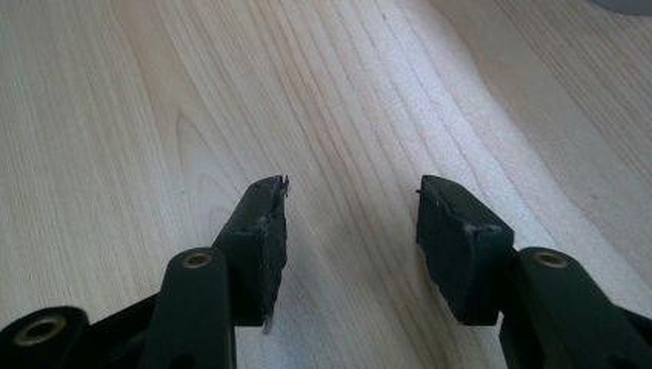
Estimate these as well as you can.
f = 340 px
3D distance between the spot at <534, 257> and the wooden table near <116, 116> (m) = 0.172
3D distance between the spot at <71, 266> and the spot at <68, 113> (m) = 0.075
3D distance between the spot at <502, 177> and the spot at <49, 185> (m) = 0.195
